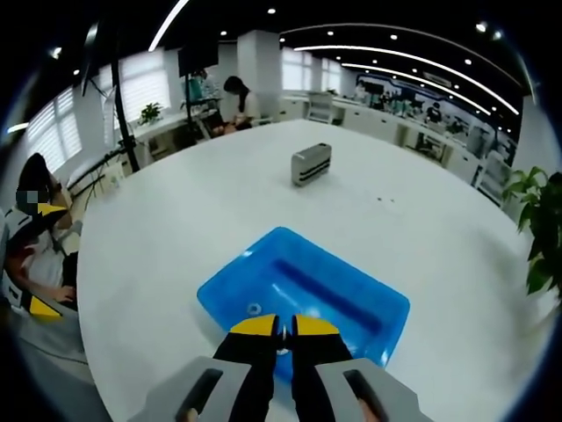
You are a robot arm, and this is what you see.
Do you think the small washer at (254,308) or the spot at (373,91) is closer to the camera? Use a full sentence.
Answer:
Comparing how far the small washer at (254,308) and the spot at (373,91) are from the camera, the nearer is the small washer at (254,308).
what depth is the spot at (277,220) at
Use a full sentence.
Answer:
From the viewpoint of this photo, the spot at (277,220) is 30.4 centimetres away.
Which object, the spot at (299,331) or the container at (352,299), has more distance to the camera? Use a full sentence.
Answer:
Between the spot at (299,331) and the container at (352,299), the greater distance from the camera belongs to the container at (352,299).
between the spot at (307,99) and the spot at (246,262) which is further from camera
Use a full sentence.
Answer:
Comparing how far the spot at (307,99) and the spot at (246,262) are from the camera, the farther is the spot at (307,99).
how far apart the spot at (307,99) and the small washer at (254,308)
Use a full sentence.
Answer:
The distance of the spot at (307,99) from the small washer at (254,308) is about 317.1 centimetres.
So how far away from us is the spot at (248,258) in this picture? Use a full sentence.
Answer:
The camera is separated from the spot at (248,258) by 18.7 centimetres.
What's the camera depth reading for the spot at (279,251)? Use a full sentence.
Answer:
Along the camera's viewing axis, the spot at (279,251) is 22.2 centimetres out.
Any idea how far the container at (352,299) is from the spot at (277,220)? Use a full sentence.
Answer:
distance from the container at (352,299) to the spot at (277,220) is roughly 17.3 centimetres
